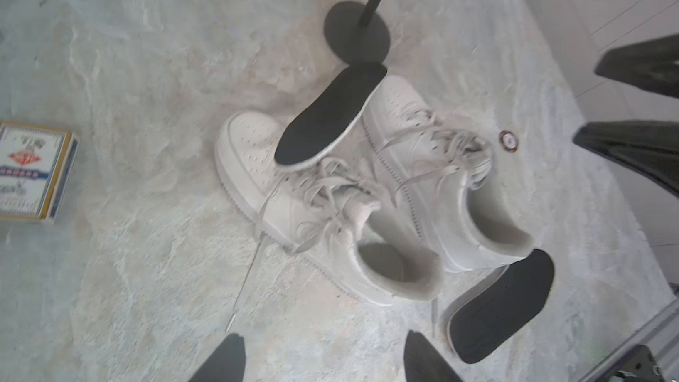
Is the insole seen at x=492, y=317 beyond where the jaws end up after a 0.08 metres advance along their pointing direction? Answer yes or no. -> Yes.
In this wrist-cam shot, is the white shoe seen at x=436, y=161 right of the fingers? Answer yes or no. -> Yes.
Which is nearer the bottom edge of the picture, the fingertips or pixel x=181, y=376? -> Pixel x=181, y=376.
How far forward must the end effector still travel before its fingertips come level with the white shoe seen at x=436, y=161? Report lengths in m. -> About 0.242 metres.
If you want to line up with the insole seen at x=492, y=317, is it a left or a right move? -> Right.
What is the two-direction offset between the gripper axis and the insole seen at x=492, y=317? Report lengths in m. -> Right 0.229 metres and down 0.240 metres.
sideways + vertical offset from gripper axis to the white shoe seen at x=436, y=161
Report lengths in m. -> Right 0.130 metres and down 0.039 metres.
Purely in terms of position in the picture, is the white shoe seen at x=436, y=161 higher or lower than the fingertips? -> Higher.
